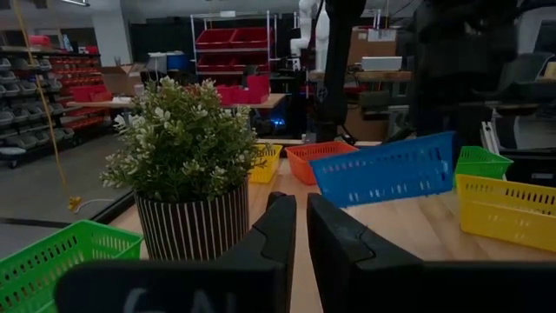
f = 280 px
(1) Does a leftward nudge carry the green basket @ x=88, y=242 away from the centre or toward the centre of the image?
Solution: away from the centre
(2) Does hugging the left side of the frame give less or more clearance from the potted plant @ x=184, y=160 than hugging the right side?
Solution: less
